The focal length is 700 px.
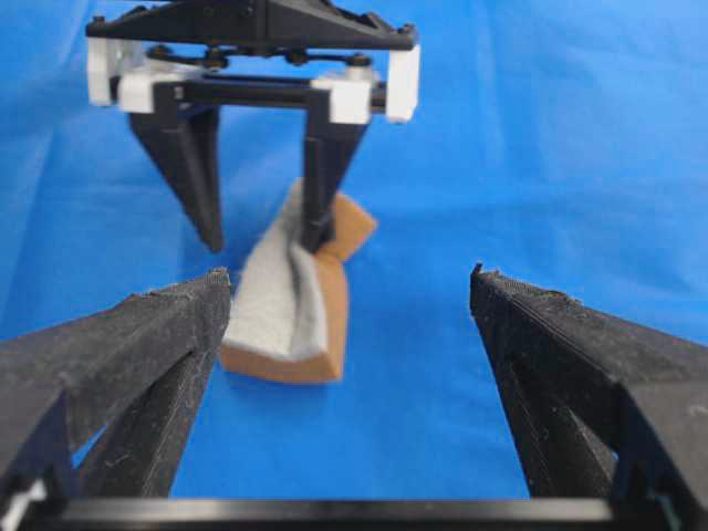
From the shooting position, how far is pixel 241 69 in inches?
17.77

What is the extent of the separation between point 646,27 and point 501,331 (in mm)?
391

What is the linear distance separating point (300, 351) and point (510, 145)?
0.602 feet

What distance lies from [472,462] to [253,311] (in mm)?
121

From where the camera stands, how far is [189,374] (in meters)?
0.142

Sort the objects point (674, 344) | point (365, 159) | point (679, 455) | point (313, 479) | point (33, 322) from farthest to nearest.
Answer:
1. point (365, 159)
2. point (33, 322)
3. point (313, 479)
4. point (674, 344)
5. point (679, 455)

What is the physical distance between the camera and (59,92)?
0.447 m

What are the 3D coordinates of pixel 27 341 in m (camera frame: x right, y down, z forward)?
(-0.050, 0.013, 0.111)

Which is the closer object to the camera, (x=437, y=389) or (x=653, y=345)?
(x=653, y=345)

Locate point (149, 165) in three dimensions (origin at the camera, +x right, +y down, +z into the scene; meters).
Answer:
(-0.113, -0.056, 0.414)

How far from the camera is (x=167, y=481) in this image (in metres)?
0.130

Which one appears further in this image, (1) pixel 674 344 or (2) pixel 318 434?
(2) pixel 318 434

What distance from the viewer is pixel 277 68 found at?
452mm

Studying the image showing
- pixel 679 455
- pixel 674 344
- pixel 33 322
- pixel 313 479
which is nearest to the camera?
pixel 679 455

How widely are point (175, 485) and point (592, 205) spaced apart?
258mm

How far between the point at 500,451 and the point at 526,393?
0.632 ft

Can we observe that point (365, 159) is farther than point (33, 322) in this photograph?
Yes

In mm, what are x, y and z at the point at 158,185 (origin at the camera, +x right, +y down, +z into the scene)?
(-106, -43, 406)

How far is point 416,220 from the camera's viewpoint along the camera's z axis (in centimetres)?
38.4

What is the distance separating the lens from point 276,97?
0.917ft

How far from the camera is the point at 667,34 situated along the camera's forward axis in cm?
45.2

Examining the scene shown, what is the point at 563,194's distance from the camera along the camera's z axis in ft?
1.272

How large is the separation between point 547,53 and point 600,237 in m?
0.141
